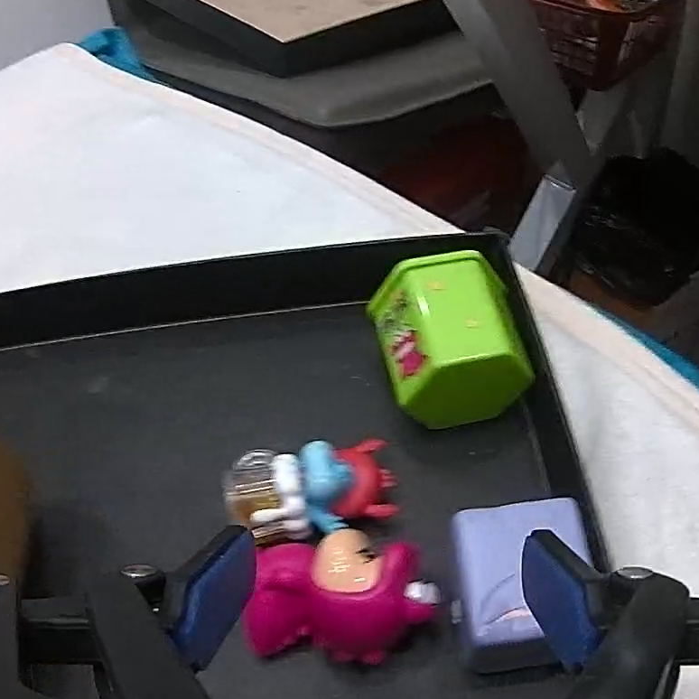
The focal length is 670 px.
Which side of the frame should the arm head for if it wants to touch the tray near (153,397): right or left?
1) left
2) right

1)

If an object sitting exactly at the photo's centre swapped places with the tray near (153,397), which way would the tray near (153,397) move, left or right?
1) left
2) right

2)

